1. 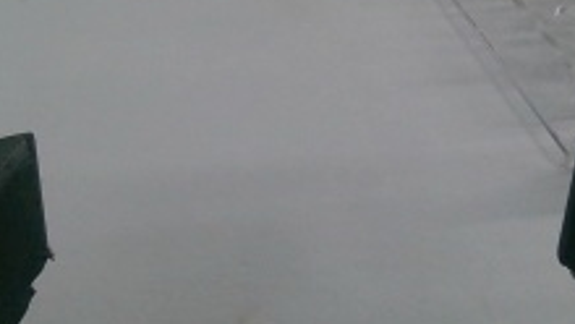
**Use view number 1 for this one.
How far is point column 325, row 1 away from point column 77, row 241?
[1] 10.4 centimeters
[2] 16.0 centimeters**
[2] 16.0 centimeters

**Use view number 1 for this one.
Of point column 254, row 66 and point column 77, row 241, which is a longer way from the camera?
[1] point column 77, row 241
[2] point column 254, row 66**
[2] point column 254, row 66

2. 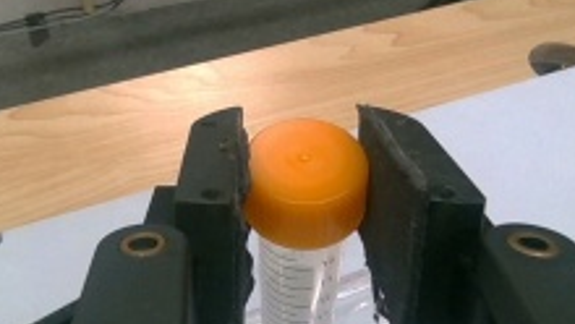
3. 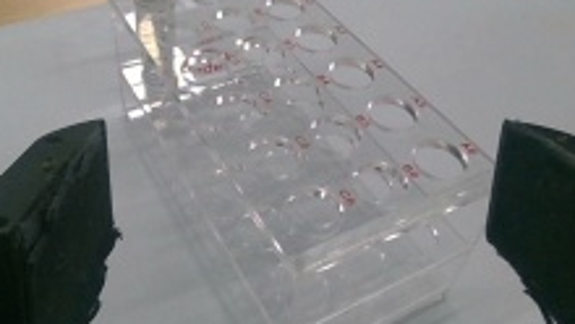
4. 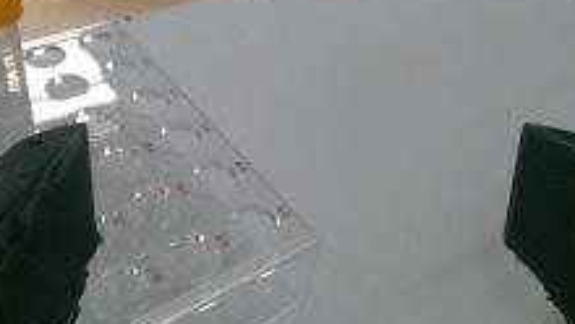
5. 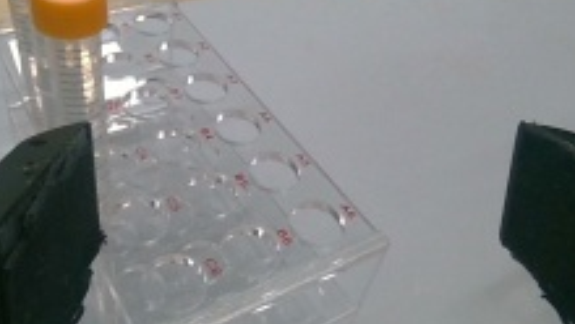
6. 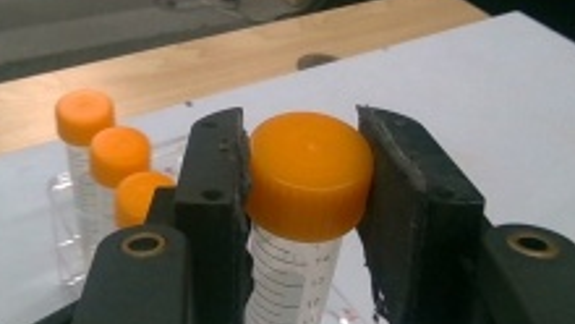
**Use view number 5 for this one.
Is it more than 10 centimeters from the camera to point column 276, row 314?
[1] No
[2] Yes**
[2] Yes

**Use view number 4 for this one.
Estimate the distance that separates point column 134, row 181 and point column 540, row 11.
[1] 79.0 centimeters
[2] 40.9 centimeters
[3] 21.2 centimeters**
[2] 40.9 centimeters

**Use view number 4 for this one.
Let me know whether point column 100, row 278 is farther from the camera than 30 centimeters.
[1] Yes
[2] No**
[2] No

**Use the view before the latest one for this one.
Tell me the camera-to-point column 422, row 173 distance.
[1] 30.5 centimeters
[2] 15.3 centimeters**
[1] 30.5 centimeters

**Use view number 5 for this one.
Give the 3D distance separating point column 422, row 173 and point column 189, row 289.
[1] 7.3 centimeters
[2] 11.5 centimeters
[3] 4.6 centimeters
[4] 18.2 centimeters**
[4] 18.2 centimeters

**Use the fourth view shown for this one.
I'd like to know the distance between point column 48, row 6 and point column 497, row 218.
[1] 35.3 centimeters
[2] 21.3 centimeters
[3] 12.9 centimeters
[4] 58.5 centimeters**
[1] 35.3 centimeters

